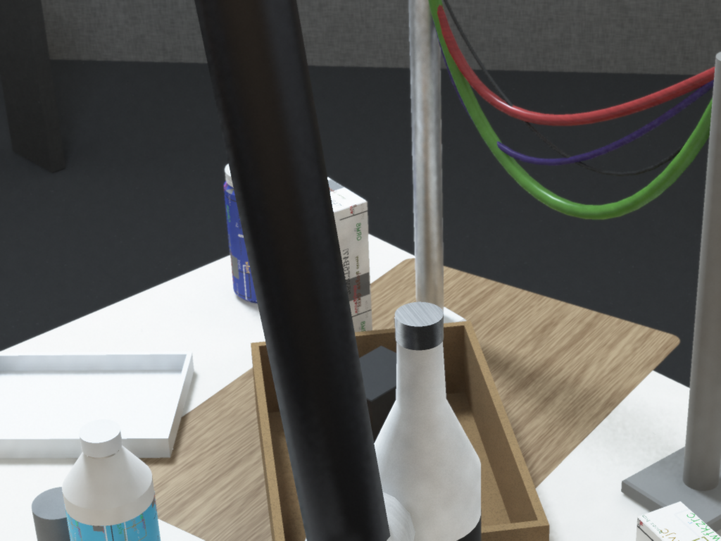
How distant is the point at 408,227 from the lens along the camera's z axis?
339.9cm

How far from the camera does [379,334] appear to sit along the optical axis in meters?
1.338

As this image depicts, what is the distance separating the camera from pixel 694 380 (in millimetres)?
1174

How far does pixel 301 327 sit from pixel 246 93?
139 mm

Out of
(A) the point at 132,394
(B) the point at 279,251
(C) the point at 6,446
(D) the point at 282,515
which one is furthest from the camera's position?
(A) the point at 132,394

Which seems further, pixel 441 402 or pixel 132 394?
pixel 132 394

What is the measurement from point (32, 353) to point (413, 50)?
1.535 ft

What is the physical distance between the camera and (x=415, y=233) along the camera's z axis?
1429 millimetres

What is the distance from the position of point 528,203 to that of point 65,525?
2.428m

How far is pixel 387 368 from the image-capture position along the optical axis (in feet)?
4.172

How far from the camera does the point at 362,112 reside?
13.163 feet

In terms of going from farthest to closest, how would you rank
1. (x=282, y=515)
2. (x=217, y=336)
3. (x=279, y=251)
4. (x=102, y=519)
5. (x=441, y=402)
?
(x=217, y=336)
(x=282, y=515)
(x=102, y=519)
(x=441, y=402)
(x=279, y=251)

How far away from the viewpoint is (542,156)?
3.717 metres

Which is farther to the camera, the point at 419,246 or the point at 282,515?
the point at 419,246

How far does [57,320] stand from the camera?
3088 mm

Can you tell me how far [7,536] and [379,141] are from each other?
2693mm

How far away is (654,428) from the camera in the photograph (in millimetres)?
1321

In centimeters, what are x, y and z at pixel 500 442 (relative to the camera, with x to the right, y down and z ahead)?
(11.4, 14.1, 121.9)

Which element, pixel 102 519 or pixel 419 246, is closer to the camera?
pixel 102 519

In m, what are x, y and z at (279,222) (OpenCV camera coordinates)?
(-0.043, -0.025, 0.787)

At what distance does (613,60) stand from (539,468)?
3.050 metres

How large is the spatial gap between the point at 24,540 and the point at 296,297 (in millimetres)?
517

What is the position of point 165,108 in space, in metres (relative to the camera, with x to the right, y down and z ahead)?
(-0.534, -0.444, 4.089)
